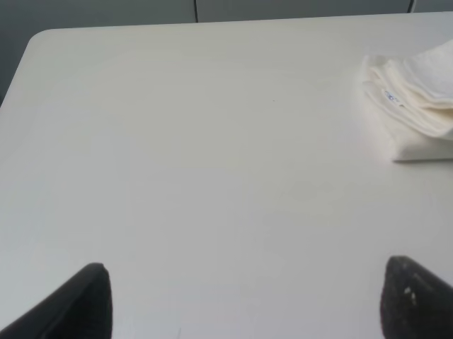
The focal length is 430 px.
Input: left/right distance from the fingertips to the towel located at column 417, row 99
A rough figure will do.
Output: 8 in right
